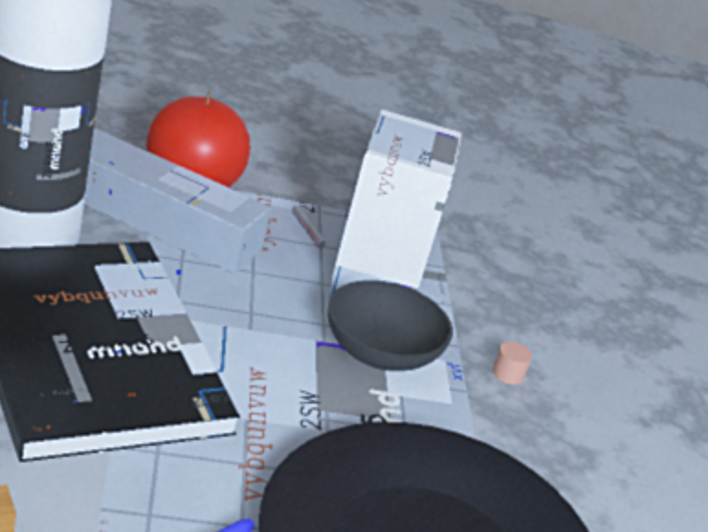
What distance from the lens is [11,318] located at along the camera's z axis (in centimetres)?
81.8

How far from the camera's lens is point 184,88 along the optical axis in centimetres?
117.6

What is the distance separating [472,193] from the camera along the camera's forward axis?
1138mm

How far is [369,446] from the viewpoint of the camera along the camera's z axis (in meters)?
0.793

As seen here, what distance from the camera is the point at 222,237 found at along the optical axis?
93.3cm

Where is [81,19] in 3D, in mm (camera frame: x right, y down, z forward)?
(-171, -155, 809)

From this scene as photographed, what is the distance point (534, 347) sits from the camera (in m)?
0.954

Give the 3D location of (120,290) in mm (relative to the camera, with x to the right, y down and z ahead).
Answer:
(-158, 17, 869)

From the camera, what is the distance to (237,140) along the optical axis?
99.0 cm

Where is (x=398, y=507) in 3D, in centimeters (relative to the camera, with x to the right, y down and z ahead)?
(2.7, 14.7, 76.8)

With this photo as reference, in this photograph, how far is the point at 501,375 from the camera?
0.906 m

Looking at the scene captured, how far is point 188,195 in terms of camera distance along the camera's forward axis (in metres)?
0.944
